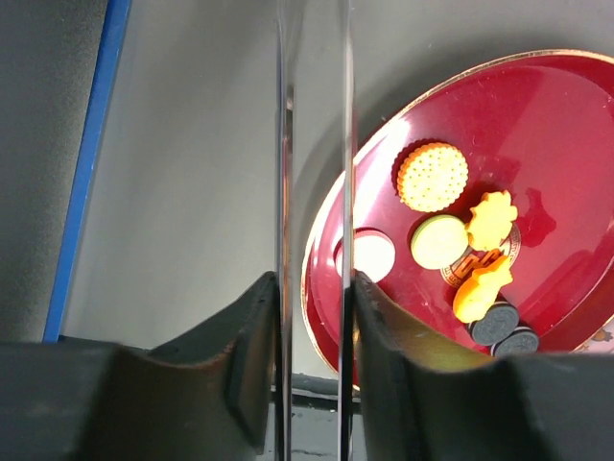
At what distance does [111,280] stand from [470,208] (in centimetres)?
25.7

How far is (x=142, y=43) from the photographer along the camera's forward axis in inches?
7.77

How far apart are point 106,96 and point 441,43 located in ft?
0.633

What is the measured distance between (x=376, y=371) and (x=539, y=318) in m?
0.335

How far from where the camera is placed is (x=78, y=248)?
243mm

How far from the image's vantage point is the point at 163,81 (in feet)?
0.681

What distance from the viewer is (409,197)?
25.4 centimetres

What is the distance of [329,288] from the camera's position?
0.290 metres

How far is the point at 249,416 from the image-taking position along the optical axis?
9.1 centimetres

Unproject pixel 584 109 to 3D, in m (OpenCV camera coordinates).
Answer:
(0.192, -0.085, 0.260)

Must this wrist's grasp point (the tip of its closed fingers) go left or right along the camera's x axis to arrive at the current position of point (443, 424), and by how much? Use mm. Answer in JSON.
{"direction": "right", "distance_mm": 18}

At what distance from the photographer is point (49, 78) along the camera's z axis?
7.73 inches

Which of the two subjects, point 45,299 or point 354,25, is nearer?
point 354,25

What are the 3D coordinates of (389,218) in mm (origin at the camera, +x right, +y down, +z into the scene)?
(57, -9, 272)

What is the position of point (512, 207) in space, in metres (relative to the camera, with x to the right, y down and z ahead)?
(0.147, -0.017, 0.272)

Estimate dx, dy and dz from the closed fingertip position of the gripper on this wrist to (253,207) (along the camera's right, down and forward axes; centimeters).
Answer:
(-4.0, -3.5, 10.3)

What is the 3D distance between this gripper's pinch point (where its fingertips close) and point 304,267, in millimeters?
99

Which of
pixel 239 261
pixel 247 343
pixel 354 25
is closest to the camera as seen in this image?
pixel 247 343

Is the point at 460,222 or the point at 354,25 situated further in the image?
the point at 460,222

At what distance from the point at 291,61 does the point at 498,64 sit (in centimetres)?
11.9

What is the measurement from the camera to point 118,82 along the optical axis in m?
0.204

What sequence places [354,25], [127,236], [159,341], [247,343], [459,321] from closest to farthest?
1. [247,343]
2. [354,25]
3. [127,236]
4. [159,341]
5. [459,321]

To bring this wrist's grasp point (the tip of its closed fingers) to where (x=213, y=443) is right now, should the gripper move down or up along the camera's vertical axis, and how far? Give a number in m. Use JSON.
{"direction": "down", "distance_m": 0.019}

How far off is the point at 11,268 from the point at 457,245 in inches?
12.12

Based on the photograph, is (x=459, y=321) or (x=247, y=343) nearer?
(x=247, y=343)

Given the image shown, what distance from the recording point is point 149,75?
0.205 metres

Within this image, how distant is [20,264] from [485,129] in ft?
1.054
